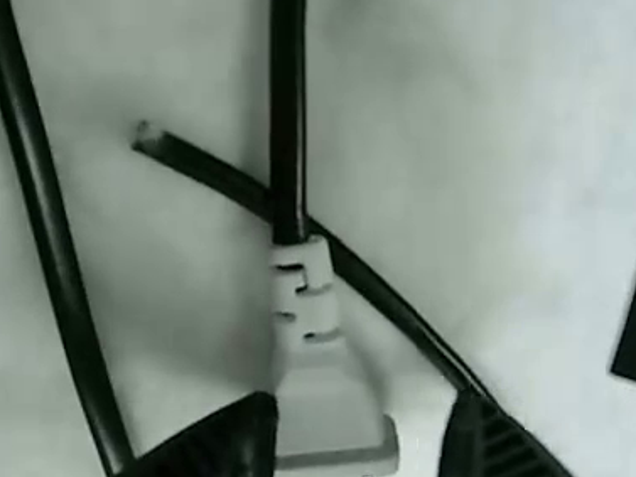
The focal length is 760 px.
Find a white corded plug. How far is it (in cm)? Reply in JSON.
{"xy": [336, 432], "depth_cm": 12.1}
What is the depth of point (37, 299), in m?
0.114
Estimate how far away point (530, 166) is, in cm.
11.7
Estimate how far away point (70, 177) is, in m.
0.108
